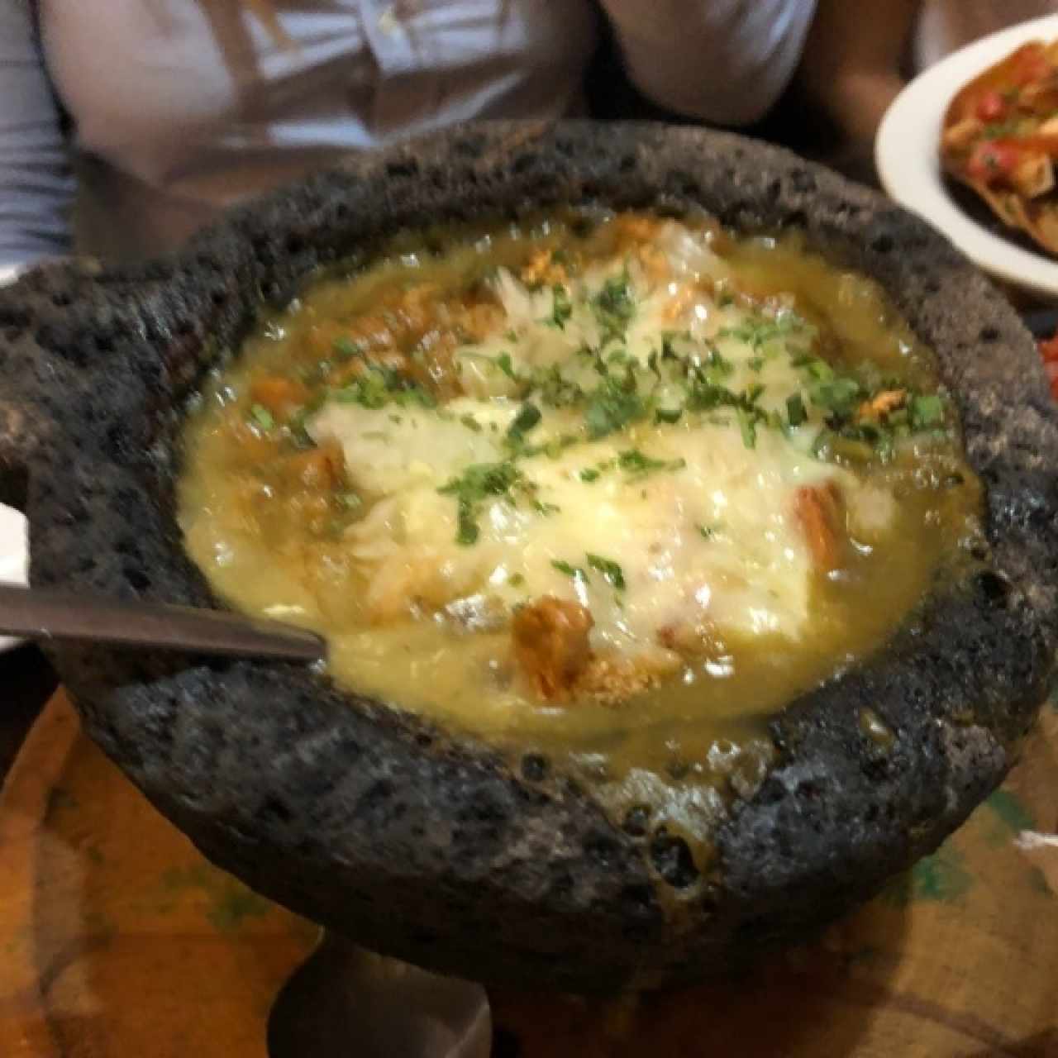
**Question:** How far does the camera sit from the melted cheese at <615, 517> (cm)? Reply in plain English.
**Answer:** Approximately 34.0 centimetres.

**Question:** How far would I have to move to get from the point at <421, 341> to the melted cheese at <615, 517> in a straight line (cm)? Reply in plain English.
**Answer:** roughly 8.0 centimetres

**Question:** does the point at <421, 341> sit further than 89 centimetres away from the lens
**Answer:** No.

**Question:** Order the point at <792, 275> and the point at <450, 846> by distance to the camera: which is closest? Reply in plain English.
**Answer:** The point at <450, 846> is the nearer one.

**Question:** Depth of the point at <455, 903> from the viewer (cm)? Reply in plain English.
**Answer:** Maybe 29.8 centimetres.

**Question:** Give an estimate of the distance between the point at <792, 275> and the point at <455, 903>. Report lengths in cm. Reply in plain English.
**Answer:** My estimate is 17.3 centimetres.

